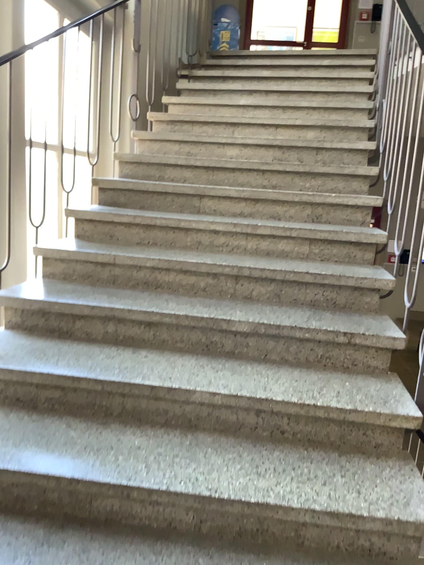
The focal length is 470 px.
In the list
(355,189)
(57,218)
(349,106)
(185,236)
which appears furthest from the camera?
(349,106)

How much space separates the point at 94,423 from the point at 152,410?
19 cm

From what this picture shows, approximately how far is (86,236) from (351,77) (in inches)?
106

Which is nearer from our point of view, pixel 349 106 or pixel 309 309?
pixel 309 309

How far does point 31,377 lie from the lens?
1.65m

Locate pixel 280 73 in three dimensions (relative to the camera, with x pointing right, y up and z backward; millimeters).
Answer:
(601, 1765, -4102)

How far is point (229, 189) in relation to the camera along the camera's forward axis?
8.89ft

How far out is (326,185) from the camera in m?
2.69

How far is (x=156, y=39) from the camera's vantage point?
3.84 m

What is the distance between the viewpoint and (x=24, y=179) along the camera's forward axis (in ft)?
7.11

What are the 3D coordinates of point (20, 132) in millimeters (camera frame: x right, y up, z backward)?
(-883, 664, -2184)

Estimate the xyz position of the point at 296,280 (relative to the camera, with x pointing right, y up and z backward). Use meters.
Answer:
(0.37, -0.02, -2.04)

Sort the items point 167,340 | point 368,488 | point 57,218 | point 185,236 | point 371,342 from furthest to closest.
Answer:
point 57,218 → point 185,236 → point 167,340 → point 371,342 → point 368,488

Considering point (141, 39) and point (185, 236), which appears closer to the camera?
point (185, 236)

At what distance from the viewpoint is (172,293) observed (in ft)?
6.99

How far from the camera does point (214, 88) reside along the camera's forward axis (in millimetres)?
3984

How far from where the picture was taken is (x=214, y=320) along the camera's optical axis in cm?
184

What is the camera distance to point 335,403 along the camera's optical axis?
4.96 feet

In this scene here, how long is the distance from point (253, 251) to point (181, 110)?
189 centimetres

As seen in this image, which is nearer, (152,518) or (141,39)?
(152,518)

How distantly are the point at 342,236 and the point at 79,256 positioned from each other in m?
1.25

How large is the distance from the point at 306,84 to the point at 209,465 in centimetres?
335

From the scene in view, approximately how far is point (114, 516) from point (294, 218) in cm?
168
